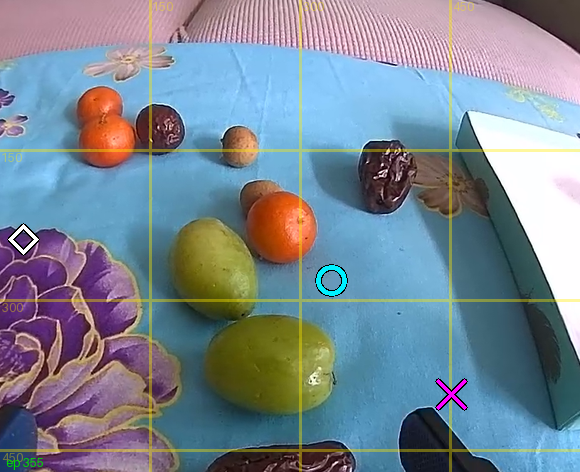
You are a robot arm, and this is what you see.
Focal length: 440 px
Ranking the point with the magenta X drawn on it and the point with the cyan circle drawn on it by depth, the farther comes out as the point with the cyan circle drawn on it.
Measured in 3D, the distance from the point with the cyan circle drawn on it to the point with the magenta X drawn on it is 8.0 centimeters.
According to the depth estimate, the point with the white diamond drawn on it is 21.1 centimeters from the camera.
